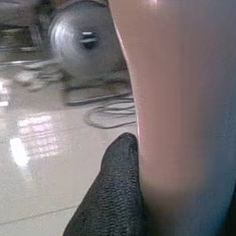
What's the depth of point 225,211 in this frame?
About 6.7 cm.
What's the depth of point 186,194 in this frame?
About 6.1 cm.
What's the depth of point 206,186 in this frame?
About 6.1 cm.
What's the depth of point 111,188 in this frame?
About 6.8 cm.
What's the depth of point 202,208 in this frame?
About 6.3 cm.
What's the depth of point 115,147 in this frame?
About 8.3 cm.
